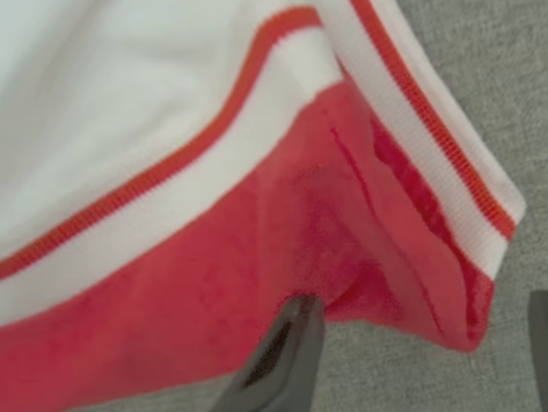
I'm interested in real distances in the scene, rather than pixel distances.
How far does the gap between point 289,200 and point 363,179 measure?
1.5 centimetres

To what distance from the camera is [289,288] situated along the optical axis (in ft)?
0.391

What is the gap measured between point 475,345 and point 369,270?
1.06 inches

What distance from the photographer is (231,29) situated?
115 mm

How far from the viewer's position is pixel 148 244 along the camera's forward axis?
4.93 inches

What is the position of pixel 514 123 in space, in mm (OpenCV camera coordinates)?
(48, -17, 109)

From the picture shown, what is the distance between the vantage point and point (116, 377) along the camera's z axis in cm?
13.4

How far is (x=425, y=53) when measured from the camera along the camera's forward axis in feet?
0.369

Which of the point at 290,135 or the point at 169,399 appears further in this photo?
the point at 169,399

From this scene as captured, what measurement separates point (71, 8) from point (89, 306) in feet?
0.194

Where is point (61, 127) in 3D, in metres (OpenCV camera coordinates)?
(-0.041, -0.015, 0.126)

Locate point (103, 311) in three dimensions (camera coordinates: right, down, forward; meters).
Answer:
(-0.035, 0.023, 0.130)

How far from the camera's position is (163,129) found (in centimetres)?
12.1

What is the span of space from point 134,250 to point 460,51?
0.077 meters

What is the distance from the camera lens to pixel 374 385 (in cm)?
12.1

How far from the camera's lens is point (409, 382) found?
0.119 m

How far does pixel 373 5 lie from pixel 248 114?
1.25 inches

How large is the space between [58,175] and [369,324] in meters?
0.070

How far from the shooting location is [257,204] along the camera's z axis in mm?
118

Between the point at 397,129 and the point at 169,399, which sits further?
the point at 169,399
